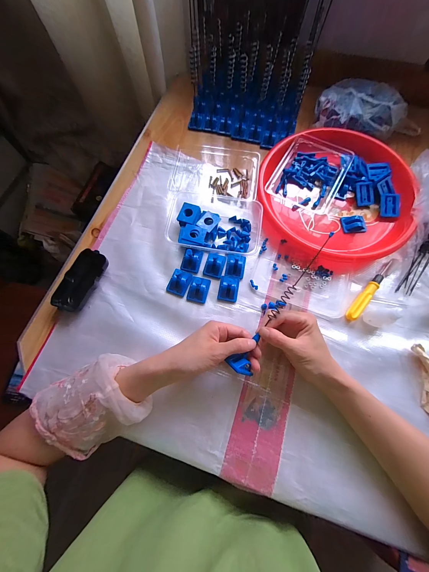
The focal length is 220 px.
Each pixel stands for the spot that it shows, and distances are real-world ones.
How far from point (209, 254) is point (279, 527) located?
0.42m

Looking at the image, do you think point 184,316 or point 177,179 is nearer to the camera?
point 184,316

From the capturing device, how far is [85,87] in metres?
0.67

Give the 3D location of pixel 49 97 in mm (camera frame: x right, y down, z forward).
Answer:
(-618, -704, 837)

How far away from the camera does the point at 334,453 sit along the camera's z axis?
31.6 cm

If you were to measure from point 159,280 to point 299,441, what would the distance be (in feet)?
1.08

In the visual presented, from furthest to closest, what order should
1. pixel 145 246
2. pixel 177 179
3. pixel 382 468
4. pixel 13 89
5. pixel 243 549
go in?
pixel 13 89, pixel 177 179, pixel 145 246, pixel 382 468, pixel 243 549

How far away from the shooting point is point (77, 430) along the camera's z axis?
0.871 feet

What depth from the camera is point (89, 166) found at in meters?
0.97

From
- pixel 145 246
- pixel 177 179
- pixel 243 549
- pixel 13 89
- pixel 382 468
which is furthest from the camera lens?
pixel 13 89

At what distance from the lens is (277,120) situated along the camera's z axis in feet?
1.58

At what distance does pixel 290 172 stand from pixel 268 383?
0.41 meters

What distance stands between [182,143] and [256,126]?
0.17 meters

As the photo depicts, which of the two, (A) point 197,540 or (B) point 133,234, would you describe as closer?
(A) point 197,540

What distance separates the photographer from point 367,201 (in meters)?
0.44

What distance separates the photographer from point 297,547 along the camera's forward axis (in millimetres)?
286

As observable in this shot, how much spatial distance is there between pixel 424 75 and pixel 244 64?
1.332ft

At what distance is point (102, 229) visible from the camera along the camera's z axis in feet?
1.42

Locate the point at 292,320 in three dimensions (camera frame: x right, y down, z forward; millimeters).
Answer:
(109, 49, 313)

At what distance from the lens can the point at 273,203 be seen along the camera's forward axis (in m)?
0.45

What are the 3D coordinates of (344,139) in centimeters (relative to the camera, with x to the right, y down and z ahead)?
(26.6, -29.9, 45.8)

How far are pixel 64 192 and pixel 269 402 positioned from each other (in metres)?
1.14
